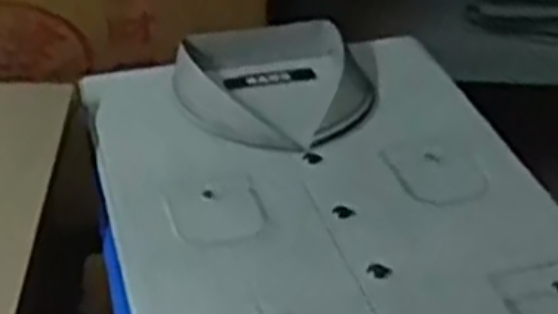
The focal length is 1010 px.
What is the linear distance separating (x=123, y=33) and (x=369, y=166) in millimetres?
402

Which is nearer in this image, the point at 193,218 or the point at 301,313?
the point at 301,313

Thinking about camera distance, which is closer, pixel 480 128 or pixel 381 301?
pixel 381 301

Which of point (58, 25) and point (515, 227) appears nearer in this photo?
point (515, 227)

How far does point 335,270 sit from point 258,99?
218mm

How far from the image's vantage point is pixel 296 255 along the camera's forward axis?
64.8 cm

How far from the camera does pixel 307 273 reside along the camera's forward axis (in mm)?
633

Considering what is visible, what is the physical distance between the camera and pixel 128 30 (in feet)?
3.427

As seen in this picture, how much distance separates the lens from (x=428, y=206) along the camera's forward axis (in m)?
0.693

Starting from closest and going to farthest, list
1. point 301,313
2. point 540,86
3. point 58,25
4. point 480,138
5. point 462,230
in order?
point 301,313 → point 462,230 → point 480,138 → point 58,25 → point 540,86

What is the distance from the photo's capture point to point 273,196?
0.706m

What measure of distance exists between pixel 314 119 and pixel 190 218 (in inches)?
5.96

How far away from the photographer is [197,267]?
2.069ft

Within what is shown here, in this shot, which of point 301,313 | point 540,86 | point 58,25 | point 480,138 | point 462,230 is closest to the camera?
point 301,313

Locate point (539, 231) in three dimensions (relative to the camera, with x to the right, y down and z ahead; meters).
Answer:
(0.173, 0.049, 0.662)

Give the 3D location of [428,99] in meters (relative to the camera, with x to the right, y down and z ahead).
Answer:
(0.120, -0.046, 0.812)

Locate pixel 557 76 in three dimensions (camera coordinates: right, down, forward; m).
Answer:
(0.434, -0.126, 1.571)

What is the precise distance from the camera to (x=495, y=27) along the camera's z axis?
1.550m

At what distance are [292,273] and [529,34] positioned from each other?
3.302 ft

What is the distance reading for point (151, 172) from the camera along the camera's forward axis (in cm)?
71.6

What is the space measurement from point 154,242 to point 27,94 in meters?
0.203

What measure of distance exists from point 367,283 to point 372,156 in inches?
6.05

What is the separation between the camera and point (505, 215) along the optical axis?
66.8cm
